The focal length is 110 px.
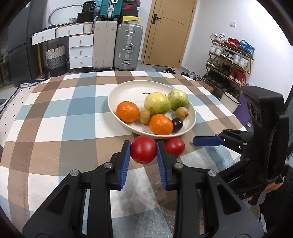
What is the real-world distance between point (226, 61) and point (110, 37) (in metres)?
1.664

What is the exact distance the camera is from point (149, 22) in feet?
4.957

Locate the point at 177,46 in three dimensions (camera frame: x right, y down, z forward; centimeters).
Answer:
(71.1, -141.8, 196.1)

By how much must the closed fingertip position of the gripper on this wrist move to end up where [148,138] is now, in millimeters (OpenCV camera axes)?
(6, -9, -11)

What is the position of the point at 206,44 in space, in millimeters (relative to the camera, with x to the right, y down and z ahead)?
(1158, -1286, 1522)

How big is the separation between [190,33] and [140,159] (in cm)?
260.8

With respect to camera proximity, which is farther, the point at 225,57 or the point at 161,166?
the point at 225,57

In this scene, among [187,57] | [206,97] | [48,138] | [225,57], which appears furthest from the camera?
[187,57]

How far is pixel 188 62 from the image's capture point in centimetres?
210.7

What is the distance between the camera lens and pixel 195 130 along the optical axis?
0.771 ft

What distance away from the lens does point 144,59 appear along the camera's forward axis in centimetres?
202.5

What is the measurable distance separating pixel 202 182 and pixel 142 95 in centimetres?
25.6

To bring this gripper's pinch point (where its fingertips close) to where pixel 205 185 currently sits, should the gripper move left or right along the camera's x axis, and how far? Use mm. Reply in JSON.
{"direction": "right", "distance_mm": 45}

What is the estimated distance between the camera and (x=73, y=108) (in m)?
0.218

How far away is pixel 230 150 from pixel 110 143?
0.268 m

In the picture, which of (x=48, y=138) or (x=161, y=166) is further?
(x=48, y=138)

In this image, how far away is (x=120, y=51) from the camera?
1.344m

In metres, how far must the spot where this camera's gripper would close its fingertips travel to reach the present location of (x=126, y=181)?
0.061

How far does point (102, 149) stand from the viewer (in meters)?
0.165

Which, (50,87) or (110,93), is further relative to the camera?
(50,87)

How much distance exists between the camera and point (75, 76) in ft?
1.105

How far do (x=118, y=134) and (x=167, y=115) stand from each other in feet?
0.392

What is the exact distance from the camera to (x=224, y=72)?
1.164 meters

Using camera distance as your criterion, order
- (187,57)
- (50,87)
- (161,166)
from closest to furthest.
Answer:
(161,166) < (50,87) < (187,57)

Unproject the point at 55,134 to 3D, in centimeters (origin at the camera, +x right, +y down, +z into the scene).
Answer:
(-16.3, 3.8, 15.9)

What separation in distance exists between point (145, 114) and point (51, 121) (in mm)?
198

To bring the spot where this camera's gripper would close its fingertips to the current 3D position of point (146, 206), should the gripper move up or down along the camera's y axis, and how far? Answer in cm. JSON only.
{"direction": "down", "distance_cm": 8.4}
